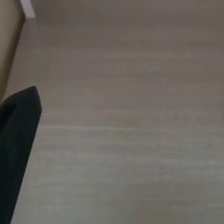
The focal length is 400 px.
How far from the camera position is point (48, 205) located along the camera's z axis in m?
0.46

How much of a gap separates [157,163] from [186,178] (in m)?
0.04

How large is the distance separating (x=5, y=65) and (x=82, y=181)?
22.1 cm

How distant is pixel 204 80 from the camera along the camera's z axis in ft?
1.79

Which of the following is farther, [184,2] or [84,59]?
[184,2]

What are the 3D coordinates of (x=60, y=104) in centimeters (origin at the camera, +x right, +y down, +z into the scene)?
(-6.6, -0.9, 53.7)

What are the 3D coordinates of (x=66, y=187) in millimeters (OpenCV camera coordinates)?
(-51, 87, 470)

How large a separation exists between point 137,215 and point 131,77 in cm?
19.6

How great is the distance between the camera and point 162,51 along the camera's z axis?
579 mm

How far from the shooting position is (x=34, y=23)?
0.63 metres

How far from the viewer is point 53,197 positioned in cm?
46.3

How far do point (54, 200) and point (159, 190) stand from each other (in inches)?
4.67

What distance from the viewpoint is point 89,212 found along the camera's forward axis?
1.476 ft

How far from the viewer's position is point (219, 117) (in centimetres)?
50.9

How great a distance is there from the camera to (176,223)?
0.43 meters

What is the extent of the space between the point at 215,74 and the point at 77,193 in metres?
0.25

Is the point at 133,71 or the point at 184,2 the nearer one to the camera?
the point at 133,71

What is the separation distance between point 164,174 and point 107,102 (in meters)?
0.12

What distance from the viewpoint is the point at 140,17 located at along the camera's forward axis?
2.036 ft

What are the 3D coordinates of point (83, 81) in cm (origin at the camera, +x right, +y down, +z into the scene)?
(-3.8, -4.1, 55.6)

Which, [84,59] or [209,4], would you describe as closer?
[84,59]
